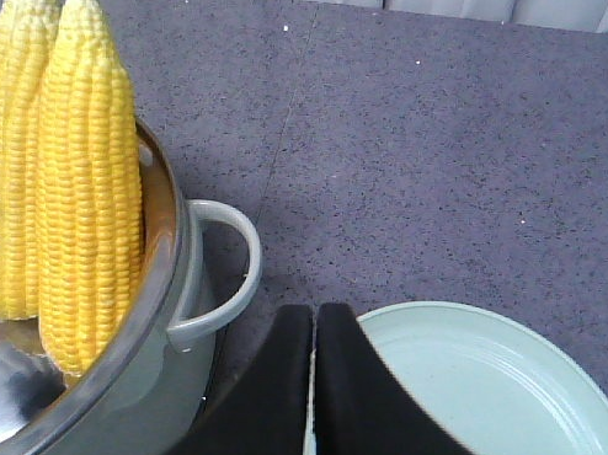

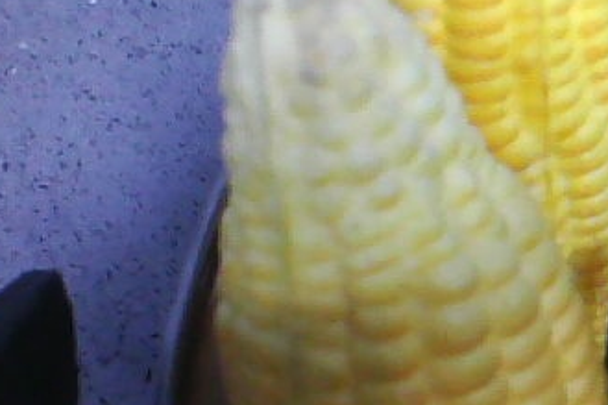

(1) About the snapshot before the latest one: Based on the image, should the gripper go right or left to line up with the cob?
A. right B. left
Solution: B
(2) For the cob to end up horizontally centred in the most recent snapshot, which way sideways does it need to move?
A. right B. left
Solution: B
